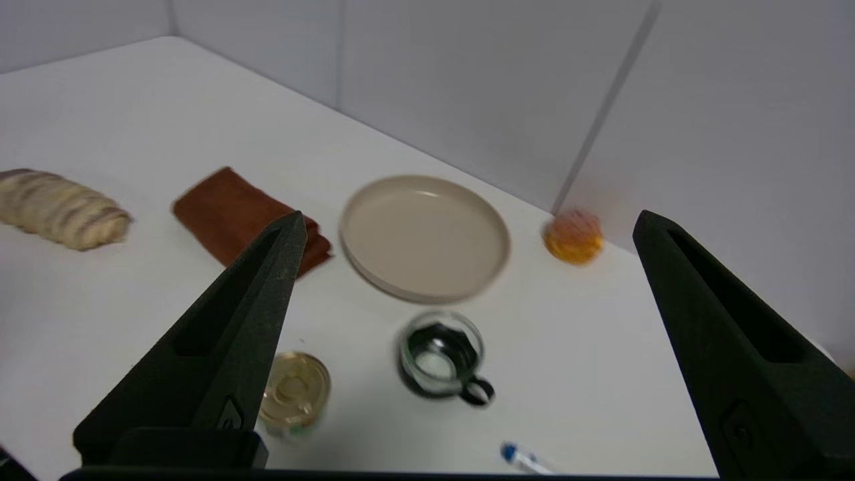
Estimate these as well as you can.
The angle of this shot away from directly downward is 47 degrees.
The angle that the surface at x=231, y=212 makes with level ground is 1 degree.
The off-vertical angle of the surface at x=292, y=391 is 89 degrees.
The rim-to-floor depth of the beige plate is 0.02 m.
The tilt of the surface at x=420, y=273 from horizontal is 1 degree.
